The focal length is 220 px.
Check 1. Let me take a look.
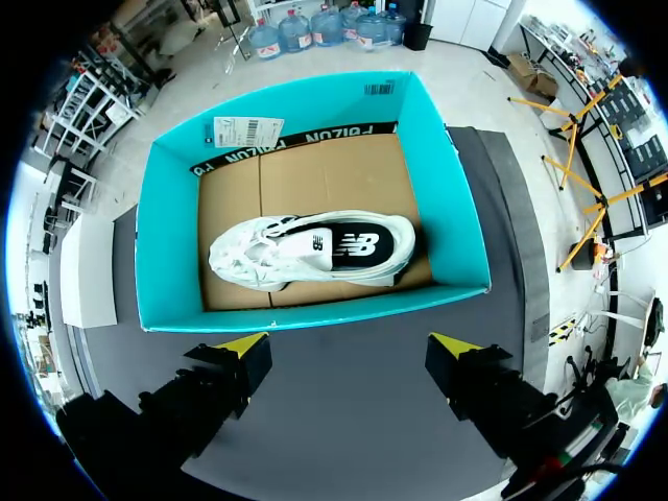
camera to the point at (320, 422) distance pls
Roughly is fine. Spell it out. thirty centimetres
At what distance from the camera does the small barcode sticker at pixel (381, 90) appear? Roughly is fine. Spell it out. twenty-four centimetres
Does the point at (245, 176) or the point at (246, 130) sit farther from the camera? the point at (245, 176)
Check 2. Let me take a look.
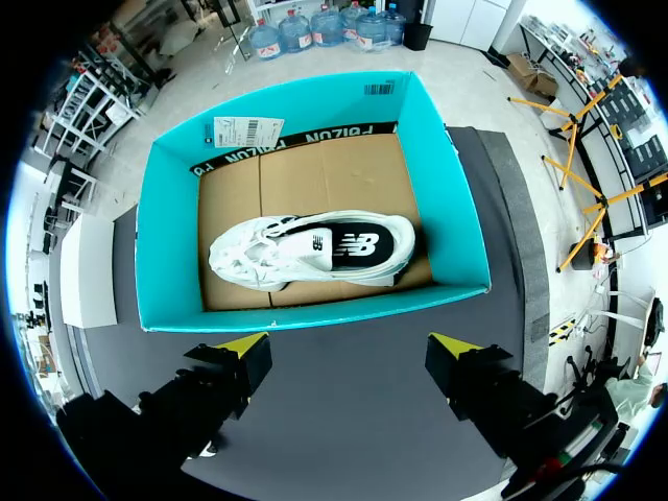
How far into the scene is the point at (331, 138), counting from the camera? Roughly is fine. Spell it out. thirty-five centimetres
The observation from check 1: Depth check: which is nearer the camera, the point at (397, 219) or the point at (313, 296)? the point at (397, 219)
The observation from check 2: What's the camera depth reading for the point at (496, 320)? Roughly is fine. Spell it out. thirty-two centimetres
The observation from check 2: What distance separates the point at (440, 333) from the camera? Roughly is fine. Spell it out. thirty-two centimetres
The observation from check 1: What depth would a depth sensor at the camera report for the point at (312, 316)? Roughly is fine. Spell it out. nineteen centimetres
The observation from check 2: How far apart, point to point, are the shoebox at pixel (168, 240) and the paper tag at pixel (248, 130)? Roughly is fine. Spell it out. twenty-one centimetres
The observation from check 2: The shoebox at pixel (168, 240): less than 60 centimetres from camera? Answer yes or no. yes
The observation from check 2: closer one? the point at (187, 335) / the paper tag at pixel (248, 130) the paper tag at pixel (248, 130)
